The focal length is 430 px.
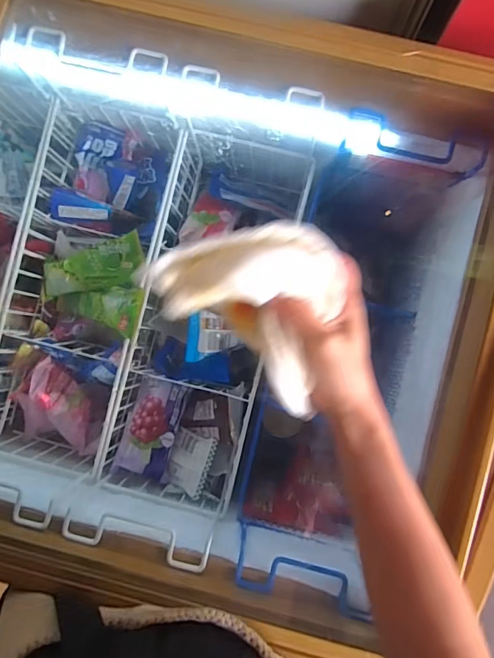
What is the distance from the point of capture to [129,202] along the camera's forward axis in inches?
26.39

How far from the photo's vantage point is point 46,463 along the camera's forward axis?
0.630 meters

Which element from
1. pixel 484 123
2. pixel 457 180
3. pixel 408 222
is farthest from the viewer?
pixel 408 222

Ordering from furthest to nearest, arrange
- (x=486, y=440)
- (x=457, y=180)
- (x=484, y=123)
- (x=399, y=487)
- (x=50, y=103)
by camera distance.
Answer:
(x=50, y=103) > (x=457, y=180) > (x=484, y=123) > (x=486, y=440) > (x=399, y=487)

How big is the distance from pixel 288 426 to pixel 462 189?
1.721ft

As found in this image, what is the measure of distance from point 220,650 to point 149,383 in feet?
1.233

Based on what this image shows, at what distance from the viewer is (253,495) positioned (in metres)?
0.679

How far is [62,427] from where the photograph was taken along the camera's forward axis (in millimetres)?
671

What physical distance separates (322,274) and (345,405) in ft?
0.336

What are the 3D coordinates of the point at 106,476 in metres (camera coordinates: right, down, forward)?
(-0.202, 0.210, 0.636)

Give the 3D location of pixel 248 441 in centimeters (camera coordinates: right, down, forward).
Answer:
(0.3, 15.8, 61.6)

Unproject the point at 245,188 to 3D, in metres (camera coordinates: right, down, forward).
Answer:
(-0.002, -0.232, 0.694)

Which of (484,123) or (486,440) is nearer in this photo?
(486,440)

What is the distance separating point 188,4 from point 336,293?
42.1 cm

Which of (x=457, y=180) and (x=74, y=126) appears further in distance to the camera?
(x=74, y=126)

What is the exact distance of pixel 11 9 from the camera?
0.456 meters

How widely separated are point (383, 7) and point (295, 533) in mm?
670

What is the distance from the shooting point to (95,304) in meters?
0.638

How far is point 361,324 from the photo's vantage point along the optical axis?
0.343m

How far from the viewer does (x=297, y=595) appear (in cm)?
51.4

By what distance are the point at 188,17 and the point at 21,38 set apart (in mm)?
202

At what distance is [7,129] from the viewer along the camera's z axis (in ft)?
2.426
